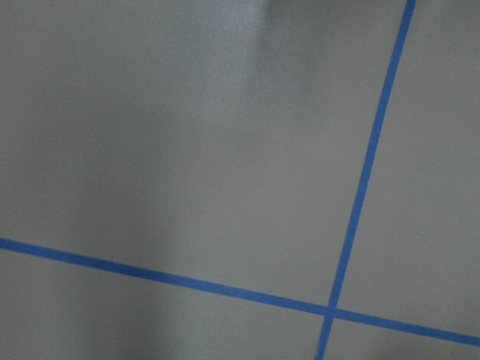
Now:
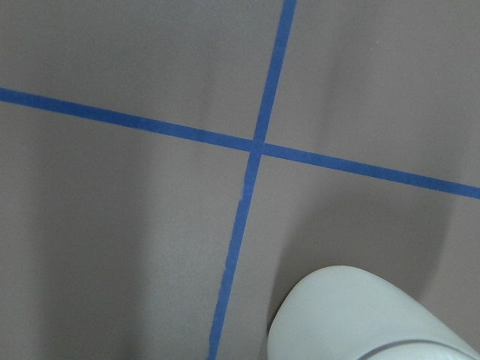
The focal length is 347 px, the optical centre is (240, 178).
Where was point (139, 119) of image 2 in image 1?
[242, 291]
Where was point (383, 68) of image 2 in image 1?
[427, 252]
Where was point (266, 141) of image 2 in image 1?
[338, 307]
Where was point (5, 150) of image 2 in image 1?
[134, 316]
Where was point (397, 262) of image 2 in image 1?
out of view
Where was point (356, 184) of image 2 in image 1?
[408, 342]
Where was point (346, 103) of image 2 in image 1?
[400, 278]
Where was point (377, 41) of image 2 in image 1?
[423, 232]
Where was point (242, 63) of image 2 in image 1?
[323, 248]
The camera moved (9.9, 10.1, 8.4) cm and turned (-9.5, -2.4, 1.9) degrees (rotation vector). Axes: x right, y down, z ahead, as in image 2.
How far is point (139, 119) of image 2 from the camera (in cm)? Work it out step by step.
Same point in image 1: (242, 291)
Lens distortion: small
With the camera's turn undone = (242, 291) rotated by (9.5, 2.4, -1.9) degrees = (259, 230)
Parallax in x = 259 - 139 = 120 px
Pixels from centre = 259 - 240 = 19 px
Depth = (focal length * move right - pixels from centre * move ahead) / parallax = (347 * 9.9 - 19 * 8.4) / 120 = (3435.3 - 159.6) / 120 = 3275.7 / 120 = 27.3 cm
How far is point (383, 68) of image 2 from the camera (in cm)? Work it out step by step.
Same point in image 1: (427, 252)
Lens distortion: small
With the camera's turn undone = (427, 252) rotated by (9.5, 2.4, -1.9) degrees = (444, 188)
Parallax in y = 188 - 68 = 120 px
Pixels from centre = 188 - 178 = 10 px
Depth = (focal length * move down - pixels from centre * move ahead) / parallax = (347 * 10.1 - 10 * 8.4) / 120 = (3504.7 - 84) / 120 = 3420.7 / 120 = 28.5 cm
